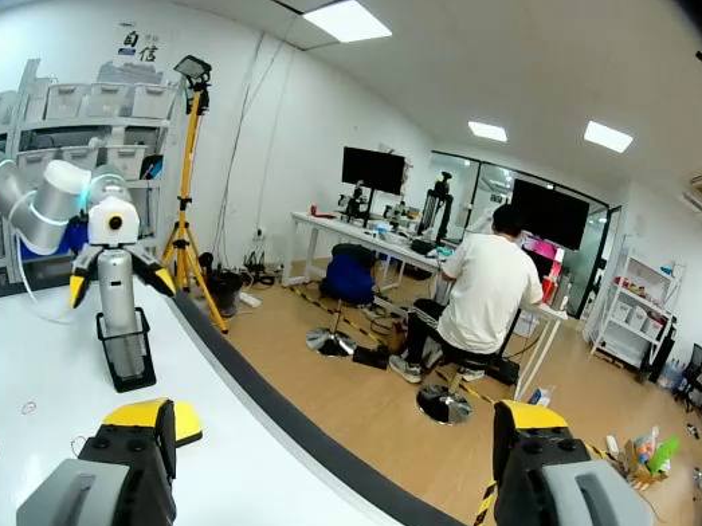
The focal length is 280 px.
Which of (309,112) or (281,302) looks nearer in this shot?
(281,302)

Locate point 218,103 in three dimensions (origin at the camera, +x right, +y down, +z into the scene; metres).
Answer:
(-1.208, -1.520, 2.141)

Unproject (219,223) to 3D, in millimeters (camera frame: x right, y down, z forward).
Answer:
(-1294, -410, 2576)

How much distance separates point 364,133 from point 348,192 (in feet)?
3.08

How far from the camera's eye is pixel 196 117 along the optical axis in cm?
152.7

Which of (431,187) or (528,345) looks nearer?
(528,345)

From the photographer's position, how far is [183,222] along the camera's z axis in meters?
1.64

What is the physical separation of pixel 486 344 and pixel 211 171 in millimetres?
2594

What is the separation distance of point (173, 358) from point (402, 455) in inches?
46.55

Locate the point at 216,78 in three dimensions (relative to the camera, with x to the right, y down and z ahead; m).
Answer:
(-1.208, -1.759, 2.017)

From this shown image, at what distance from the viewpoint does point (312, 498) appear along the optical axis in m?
0.23

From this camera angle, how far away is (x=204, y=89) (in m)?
1.45

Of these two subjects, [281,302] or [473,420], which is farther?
[281,302]

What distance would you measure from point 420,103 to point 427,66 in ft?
4.33

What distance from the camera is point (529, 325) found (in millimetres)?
2666

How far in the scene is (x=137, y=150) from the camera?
133.7cm

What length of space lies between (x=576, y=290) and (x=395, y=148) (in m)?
4.28

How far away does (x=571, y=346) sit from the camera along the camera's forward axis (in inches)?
112.37

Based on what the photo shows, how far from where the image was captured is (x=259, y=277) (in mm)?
2746

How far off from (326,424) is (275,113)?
289.3 centimetres

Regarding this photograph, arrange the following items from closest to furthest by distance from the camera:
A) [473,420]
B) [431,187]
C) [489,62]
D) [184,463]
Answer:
[184,463]
[473,420]
[489,62]
[431,187]

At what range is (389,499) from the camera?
9.55 inches

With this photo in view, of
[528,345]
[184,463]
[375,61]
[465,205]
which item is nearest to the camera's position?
[184,463]
